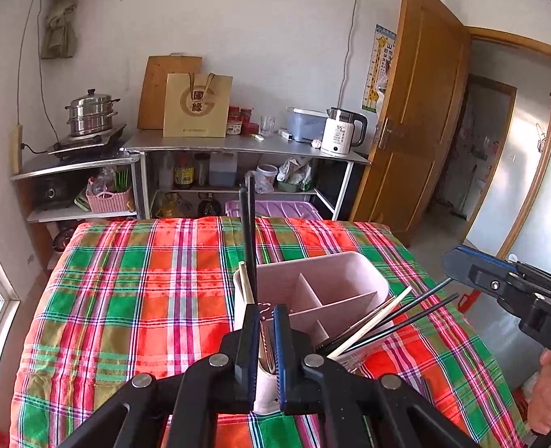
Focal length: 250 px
more distant of the spot at pixel [216, 103] / the spot at pixel [303, 72]	The spot at pixel [303, 72]
more distant of the spot at pixel [395, 112] / the spot at pixel [170, 101]	The spot at pixel [395, 112]
more distant of the spot at pixel [180, 132] / the spot at pixel [372, 261]	The spot at pixel [180, 132]
depth reading for the spot at pixel [383, 137]	1211 mm
Distance (the spot at pixel [170, 101], the spot at pixel [395, 112])	1139 mm
Euclidean the spot at pixel [303, 72]–the spot at pixel [383, 137]	630 mm
